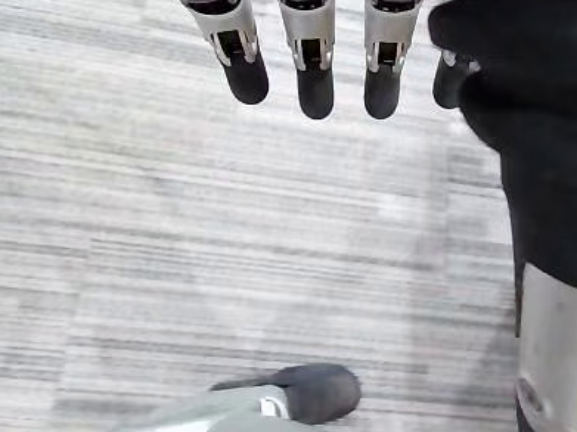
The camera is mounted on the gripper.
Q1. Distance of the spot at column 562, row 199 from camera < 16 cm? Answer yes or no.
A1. Yes.

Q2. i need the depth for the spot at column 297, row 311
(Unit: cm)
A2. 60.9 cm.

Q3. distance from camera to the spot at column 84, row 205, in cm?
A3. 64.9 cm.

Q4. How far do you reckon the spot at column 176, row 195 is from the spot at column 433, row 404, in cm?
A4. 45.6 cm.

